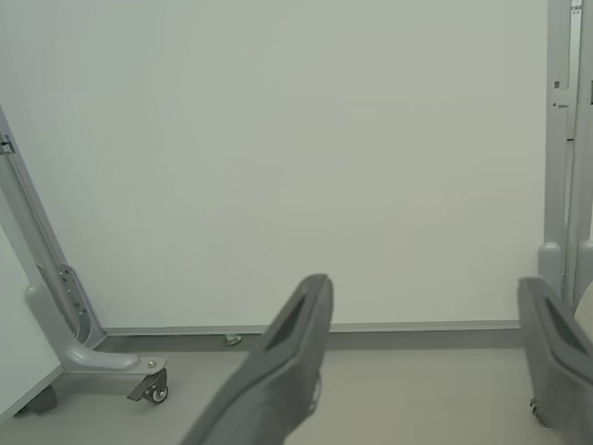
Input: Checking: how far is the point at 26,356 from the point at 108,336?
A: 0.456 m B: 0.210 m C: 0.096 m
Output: B
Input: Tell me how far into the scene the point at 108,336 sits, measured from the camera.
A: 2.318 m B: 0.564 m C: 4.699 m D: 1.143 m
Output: D
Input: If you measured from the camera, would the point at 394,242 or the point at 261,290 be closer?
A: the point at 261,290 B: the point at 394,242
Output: B
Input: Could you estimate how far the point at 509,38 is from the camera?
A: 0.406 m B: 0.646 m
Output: B
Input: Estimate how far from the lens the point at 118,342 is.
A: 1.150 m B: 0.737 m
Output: A
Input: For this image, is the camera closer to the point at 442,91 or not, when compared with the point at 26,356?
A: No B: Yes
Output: B
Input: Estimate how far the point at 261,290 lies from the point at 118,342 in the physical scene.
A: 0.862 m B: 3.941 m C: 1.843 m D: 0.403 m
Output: D
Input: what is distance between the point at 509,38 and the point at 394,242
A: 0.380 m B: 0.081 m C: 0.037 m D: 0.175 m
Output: A
